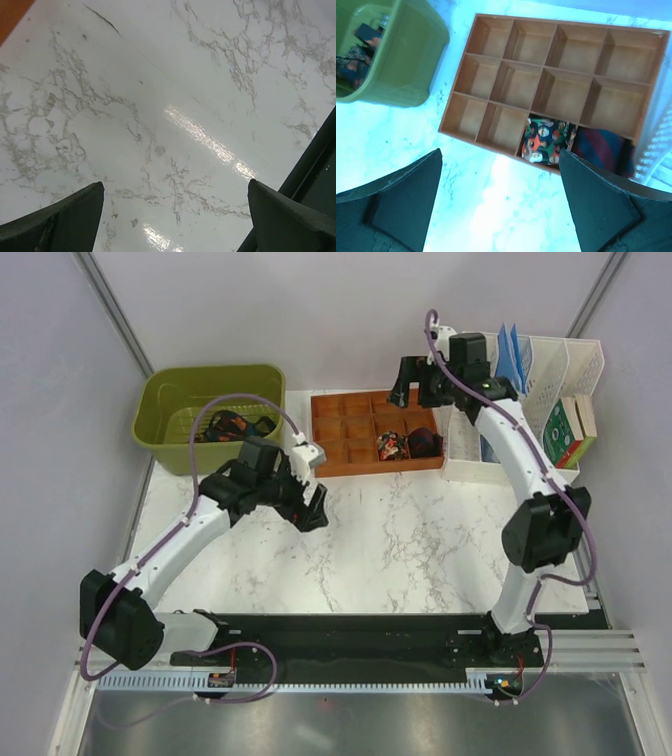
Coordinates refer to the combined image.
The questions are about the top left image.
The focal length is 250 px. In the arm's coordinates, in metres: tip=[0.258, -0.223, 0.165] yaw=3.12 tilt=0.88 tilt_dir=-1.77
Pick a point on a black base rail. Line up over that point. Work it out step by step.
Black base rail: at (327, 167)
Where the gripper would land: (148, 167)
Offset right in the picture ≈ 0.266 m
Offset up in the picture ≈ -0.004 m
Picture right, in the arm's axes = (cos(yaw), sin(yaw)) = (cos(3.12), sin(3.12)) = (-1.000, 0.022)
Picture up, in the arm's axes = (-sin(yaw), cos(yaw)) = (-0.022, -1.000)
Move = offset right × picture right + offset up × picture up = 0.266 × (-1.000, 0.022) + (-0.004) × (-0.022, -1.000) = (-0.266, 0.010) m
Goal = tip + move = (0.258, -0.223) + (-0.266, 0.010) = (-0.008, -0.213) m
Distance to move = √((-0.266)² + 0.010²) = 0.266 m
Lined up to begin with (within 0.02 m)? 0.266 ≥ 0.02, so no
